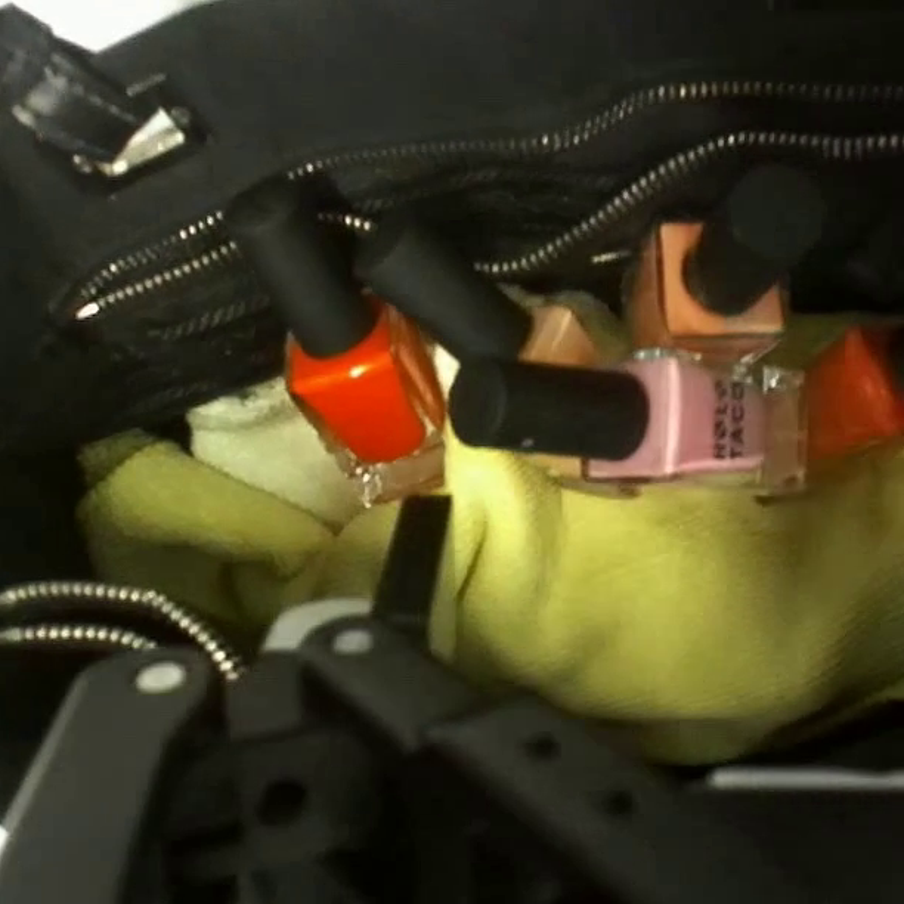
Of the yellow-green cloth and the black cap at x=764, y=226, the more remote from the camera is the yellow-green cloth.
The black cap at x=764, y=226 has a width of 1.7 cm.
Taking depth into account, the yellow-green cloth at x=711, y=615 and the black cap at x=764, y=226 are 9.8 cm apart.
